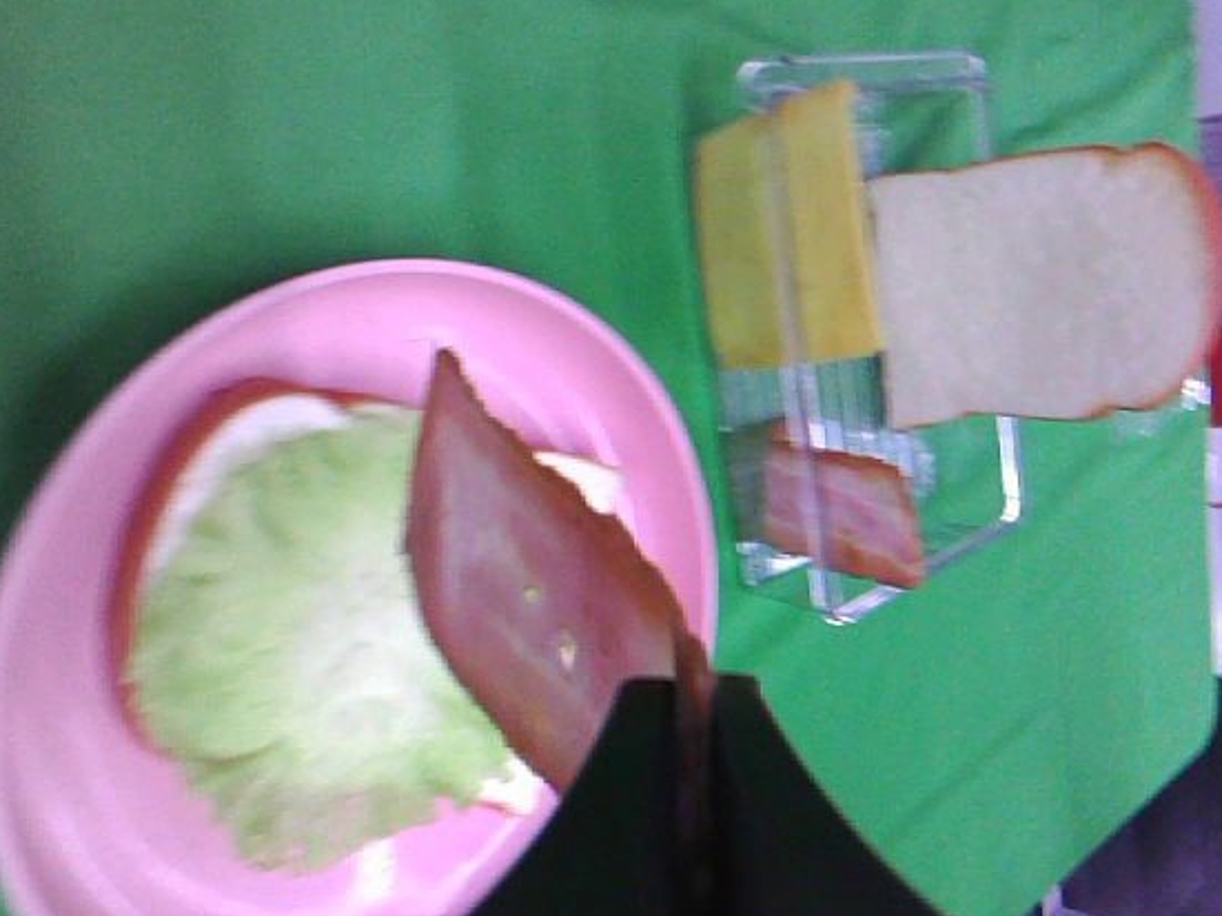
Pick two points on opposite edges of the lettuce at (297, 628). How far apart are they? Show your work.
Real size ≈ 11.8 cm
Endpoints: (229, 415), (366, 844)
Size in the image = √((366 − 229)² + (844 − 415)²) = 450 px
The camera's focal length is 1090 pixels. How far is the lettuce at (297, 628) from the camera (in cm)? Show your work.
Depth = focal length × real size / size in the image = 1090 × 11.8 / 450 = 28.6 cm
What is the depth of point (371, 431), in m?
0.282
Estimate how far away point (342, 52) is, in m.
0.302
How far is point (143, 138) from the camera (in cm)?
26.9
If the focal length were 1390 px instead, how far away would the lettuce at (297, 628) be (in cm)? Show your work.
Depth = focal length × real size / size in the image = 1390 × 11.8 / 450 = 36.4 cm
